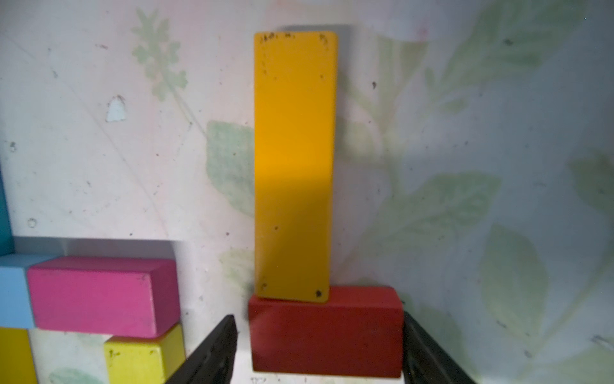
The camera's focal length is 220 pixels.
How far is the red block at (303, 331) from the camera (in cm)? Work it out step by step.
Physical size ≈ 5.9 cm
Edge pixels: (250, 331), (402, 332)
Size in the image = √((402 − 250)² + (332 − 331)²) = 152 px
Distance from the camera = focal length × physical size / size in the image = 220 × 5.9 / 152 = 8.5 cm
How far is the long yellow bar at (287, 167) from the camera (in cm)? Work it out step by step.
Physical size ≈ 2.8 cm
Edge pixels: (254, 167), (332, 167)
Size in the image = 332 − 254 = 78 px
Distance from the camera = focal length × physical size / size in the image = 220 × 2.8 / 78 = 7.9 cm
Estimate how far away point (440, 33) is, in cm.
8.0
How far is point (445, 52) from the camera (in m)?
0.081
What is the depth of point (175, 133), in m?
0.097
